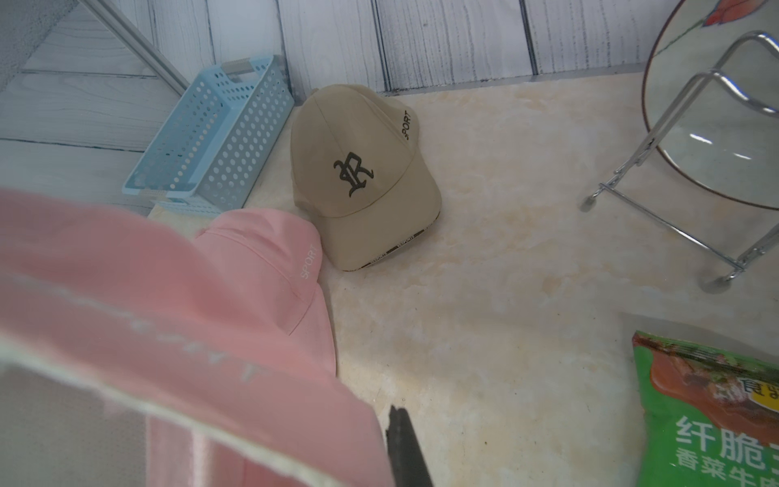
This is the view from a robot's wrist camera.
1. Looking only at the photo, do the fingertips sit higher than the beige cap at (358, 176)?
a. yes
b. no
b
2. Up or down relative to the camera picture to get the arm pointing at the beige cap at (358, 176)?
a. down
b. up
b
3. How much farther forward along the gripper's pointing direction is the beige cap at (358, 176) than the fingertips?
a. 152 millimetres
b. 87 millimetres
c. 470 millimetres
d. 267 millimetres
d
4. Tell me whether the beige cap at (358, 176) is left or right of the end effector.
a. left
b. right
a
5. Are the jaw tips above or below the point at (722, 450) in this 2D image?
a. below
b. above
b
